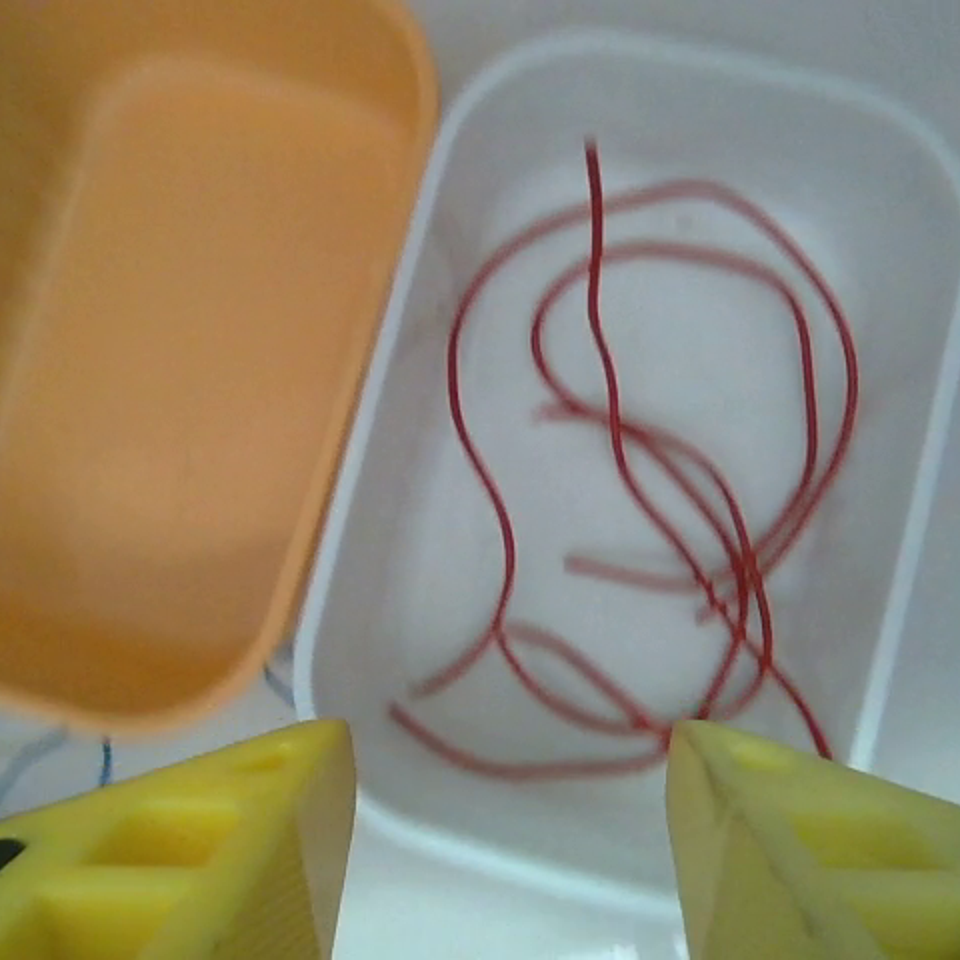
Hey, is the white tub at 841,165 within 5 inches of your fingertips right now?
No

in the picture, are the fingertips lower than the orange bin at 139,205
Yes.

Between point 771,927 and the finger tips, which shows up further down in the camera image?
Point 771,927 is further down in the camera image.

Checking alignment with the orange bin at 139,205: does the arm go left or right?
Aligning the TCP with the orange bin at 139,205 requires a shift to the left.

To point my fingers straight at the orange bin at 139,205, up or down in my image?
As shown by the wrist cam, the gripper reaches the orange bin at 139,205 in aim by moving up.

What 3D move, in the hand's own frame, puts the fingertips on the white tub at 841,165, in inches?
The hand-frame displacement from the fingertips to the white tub at 841,165 is 4.1 inches right, 2.0 inches up and 7.9 inches forward.

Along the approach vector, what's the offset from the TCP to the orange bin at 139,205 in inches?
The approach depth from the fingertips to the orange bin at 139,205 is about 9.6 inches.

